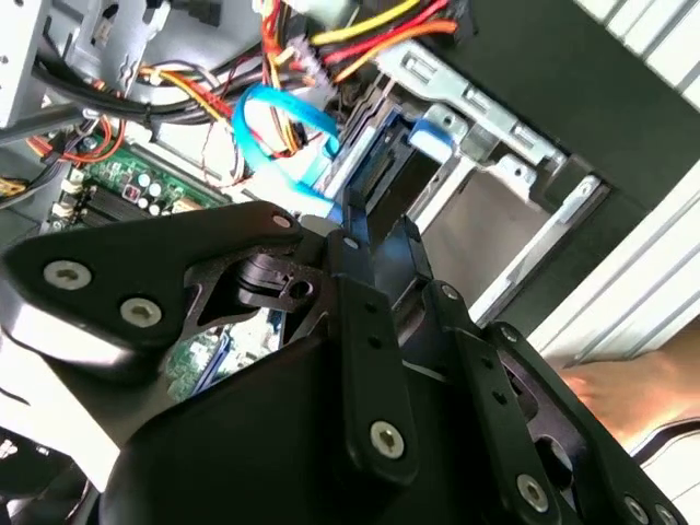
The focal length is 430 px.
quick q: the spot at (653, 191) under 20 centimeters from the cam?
Yes.

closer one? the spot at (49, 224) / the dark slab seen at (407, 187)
The dark slab seen at (407, 187).

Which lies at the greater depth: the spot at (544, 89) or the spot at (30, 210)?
The spot at (30, 210).

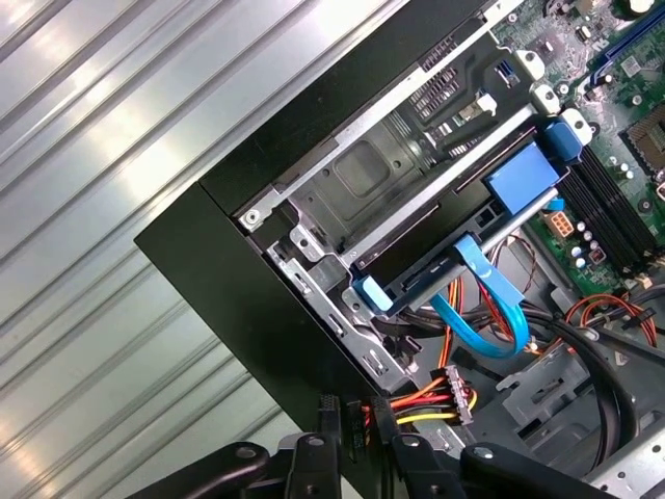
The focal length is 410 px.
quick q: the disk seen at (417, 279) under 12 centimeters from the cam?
No.

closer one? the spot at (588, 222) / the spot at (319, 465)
The spot at (319, 465).

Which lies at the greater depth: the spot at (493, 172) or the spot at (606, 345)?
The spot at (606, 345).

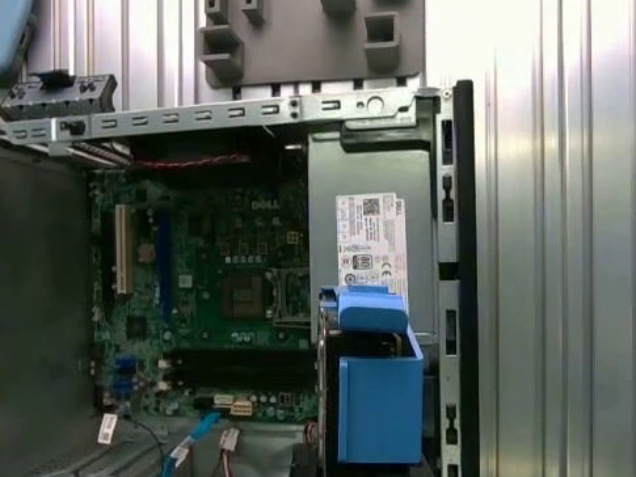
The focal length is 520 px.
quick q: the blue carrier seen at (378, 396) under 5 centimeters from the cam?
No.

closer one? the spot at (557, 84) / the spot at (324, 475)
The spot at (324, 475).

